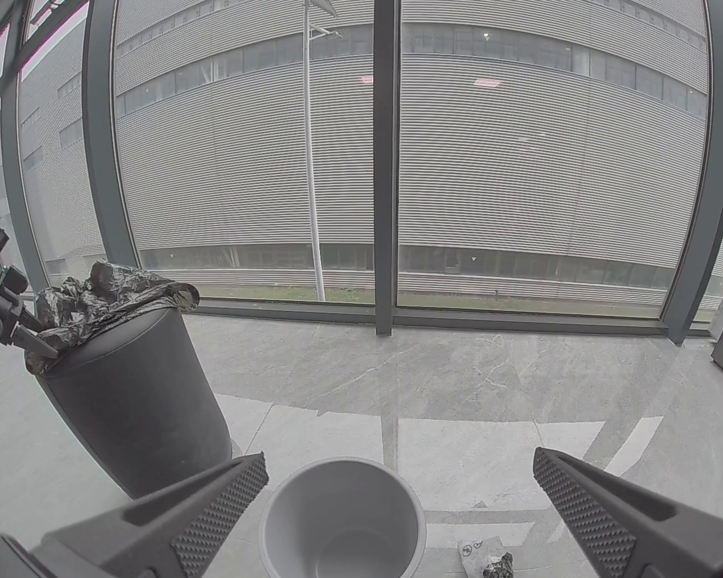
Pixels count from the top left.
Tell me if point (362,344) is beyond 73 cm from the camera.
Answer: yep
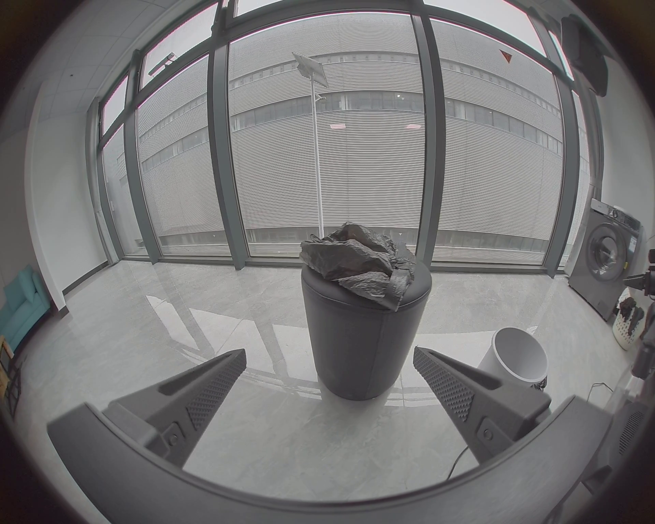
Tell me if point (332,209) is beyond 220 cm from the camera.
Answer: nope
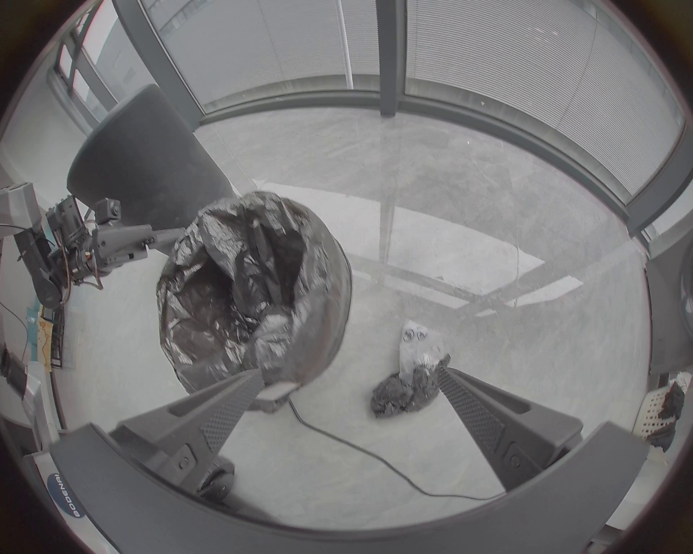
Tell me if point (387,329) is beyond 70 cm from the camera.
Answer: nope
